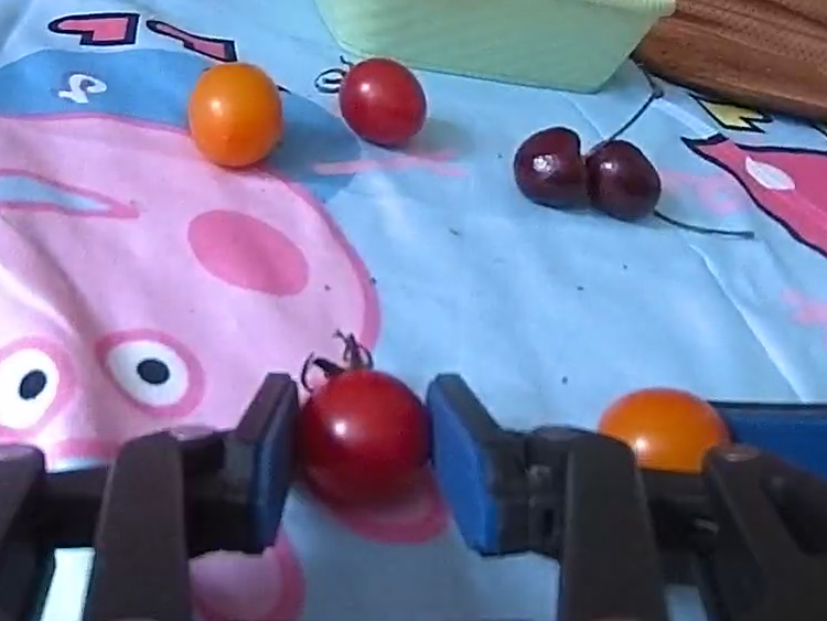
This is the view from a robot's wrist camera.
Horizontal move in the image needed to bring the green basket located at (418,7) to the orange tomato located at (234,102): left.
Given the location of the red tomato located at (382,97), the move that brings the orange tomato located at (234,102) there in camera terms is 43 millimeters right, 5 millimeters up and 32 millimeters forward.
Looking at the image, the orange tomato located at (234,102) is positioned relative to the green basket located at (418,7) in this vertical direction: down.
